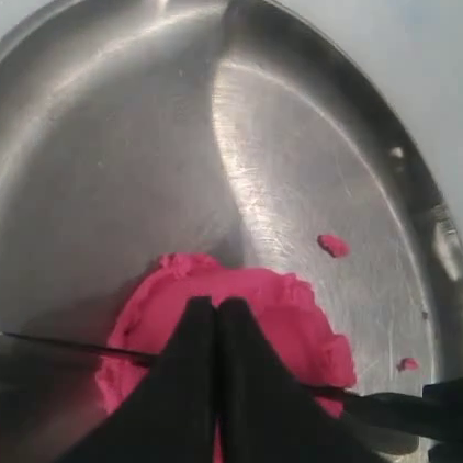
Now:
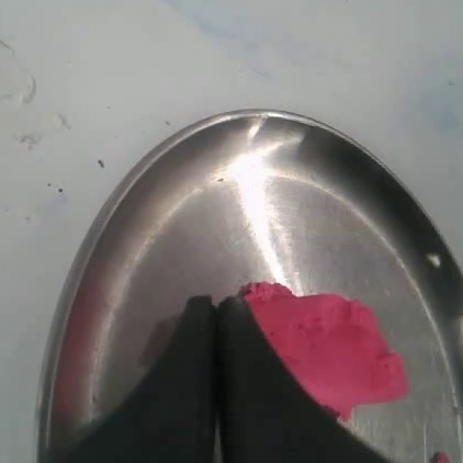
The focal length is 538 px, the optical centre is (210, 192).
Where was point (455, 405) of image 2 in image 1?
[425, 309]
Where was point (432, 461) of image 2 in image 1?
[399, 367]
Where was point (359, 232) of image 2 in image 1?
[314, 125]
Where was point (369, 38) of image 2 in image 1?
out of view
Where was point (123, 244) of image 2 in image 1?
[8, 121]
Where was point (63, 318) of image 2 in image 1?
out of view
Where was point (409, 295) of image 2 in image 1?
[372, 195]
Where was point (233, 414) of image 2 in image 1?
on the gripper
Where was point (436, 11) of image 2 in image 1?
out of view
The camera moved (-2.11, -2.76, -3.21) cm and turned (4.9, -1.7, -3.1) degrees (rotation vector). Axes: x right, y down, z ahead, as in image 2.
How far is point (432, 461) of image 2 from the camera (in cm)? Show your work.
In image 1: (399, 367)
Lens distortion: small
With the camera's turn undone = (399, 367) rotated by (-4.9, 1.7, 3.1) degrees = (412, 433)
Disparity in y = 433 − 461 = -28 px
Pixels from centre = 433 − 192 = 241 px
Depth = (focal length × move down − pixels from centre × move ahead) / disparity = (538 × (-2.76) − 241 × (-3.21)) / (-28) = (-1484.88 − (-773.61)) / (-28) = -711.27 / (-28) = 25.4 cm
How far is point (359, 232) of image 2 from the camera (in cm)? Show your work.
In image 1: (314, 125)
Lens distortion: small
With the camera's turn undone = (314, 125) rotated by (-4.9, 1.7, 3.1) degrees = (332, 177)
Disparity in y = 177 − 232 = -55 px
Pixels from centre = 177 − 192 = -15 px
Depth = (focal length × move down − pixels from centre × move ahead) / disparity = (538 × (-2.76) − (-15) × (-3.21)) / (-55) = (-1484.88 − 48.15) / (-55) = -1533.03 / (-55) = 27.9 cm
